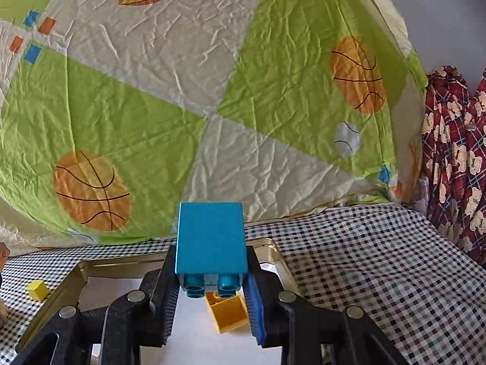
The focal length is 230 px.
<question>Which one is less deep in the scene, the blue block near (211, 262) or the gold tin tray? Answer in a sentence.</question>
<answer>Comparing how far the blue block near (211, 262) and the gold tin tray are from the camera, the nearer is the blue block.</answer>
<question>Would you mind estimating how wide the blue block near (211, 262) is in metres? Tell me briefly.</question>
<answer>The blue block near (211, 262) is roughly 0.031 m across.</answer>
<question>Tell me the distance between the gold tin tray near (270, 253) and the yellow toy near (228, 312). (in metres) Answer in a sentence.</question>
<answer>A string stretched from the gold tin tray near (270, 253) to the yellow toy near (228, 312) would measure 0.117 m.</answer>
